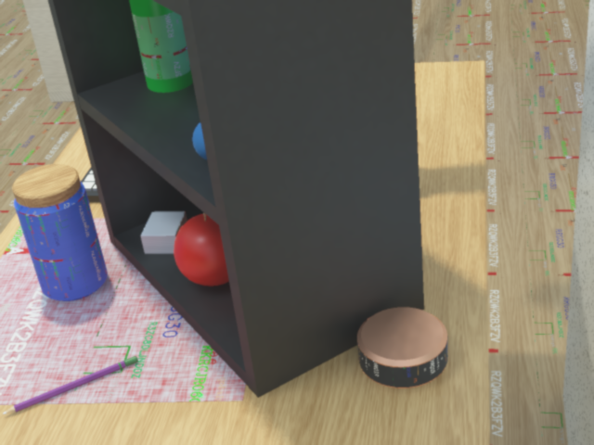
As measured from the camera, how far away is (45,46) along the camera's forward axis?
3.124m

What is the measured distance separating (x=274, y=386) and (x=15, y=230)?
0.468 m

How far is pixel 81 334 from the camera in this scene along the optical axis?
988 mm

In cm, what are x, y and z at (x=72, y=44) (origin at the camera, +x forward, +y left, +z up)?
(98.2, 23.5, 18.6)

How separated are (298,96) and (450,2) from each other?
303.8 cm

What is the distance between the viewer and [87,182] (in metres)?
1.229

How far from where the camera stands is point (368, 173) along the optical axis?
838mm

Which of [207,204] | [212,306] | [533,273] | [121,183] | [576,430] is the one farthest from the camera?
[533,273]

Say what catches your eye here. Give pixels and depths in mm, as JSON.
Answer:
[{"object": "can", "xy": [403, 348], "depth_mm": 864}, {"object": "block", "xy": [162, 232], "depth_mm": 1057}]

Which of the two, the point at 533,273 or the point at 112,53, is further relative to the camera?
the point at 533,273

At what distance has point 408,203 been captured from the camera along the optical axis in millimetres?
883

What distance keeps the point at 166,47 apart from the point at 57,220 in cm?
21.3

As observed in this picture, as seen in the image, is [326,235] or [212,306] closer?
[326,235]

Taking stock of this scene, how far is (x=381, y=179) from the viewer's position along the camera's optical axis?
850 millimetres

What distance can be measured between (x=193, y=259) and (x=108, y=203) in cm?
17.8

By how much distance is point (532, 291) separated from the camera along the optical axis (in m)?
2.102

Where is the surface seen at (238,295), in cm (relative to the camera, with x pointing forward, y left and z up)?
(81.5, 5.1, -6.3)

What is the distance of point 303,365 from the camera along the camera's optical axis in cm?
89.6
